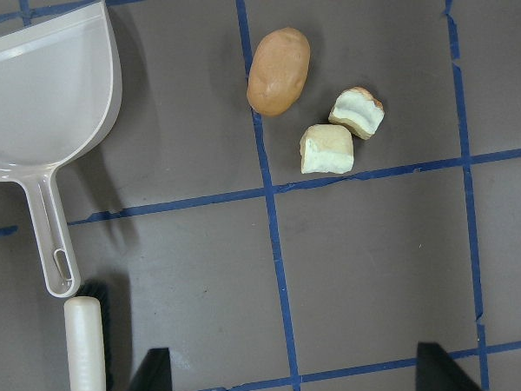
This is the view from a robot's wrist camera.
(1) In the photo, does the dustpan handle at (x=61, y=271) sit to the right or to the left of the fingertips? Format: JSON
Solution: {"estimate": "left"}
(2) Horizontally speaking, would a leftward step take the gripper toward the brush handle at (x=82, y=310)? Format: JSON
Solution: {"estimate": true}
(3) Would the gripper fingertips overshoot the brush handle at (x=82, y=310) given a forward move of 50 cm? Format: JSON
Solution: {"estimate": true}
